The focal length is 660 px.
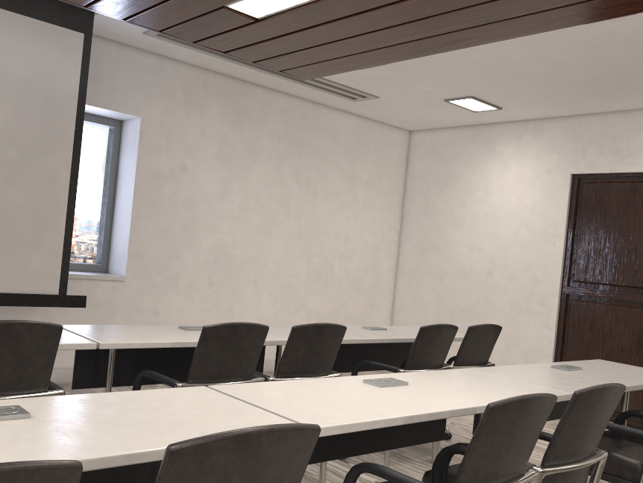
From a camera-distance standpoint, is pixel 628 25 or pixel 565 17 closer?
pixel 565 17

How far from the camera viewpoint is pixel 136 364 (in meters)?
3.75

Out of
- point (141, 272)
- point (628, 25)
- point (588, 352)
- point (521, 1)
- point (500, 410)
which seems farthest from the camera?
point (588, 352)

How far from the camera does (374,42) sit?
143 inches

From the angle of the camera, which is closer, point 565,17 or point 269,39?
point 565,17

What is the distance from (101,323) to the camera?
573cm

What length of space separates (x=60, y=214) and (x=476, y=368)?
3.17 meters

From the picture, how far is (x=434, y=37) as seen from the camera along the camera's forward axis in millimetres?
3463

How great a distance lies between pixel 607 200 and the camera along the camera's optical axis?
6.40m

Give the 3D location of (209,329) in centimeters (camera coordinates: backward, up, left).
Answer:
(-296, -40, 50)

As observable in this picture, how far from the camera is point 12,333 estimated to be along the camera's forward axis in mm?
2403

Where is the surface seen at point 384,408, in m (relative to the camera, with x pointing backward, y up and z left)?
(-2.25, -0.57, -0.22)

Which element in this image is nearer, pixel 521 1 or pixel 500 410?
pixel 500 410

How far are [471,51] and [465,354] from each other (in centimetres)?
229

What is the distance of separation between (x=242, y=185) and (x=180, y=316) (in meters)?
1.43

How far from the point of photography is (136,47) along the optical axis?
5.80 m

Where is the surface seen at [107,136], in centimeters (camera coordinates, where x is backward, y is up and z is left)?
(-612, 96, 198)

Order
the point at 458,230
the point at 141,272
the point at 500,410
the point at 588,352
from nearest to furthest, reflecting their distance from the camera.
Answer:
the point at 500,410, the point at 141,272, the point at 588,352, the point at 458,230

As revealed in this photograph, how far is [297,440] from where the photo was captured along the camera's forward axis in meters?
1.37

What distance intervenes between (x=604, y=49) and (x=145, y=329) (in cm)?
366

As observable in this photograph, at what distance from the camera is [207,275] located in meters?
6.42

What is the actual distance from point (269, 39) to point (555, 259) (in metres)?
4.16

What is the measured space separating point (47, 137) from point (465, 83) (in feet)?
11.6
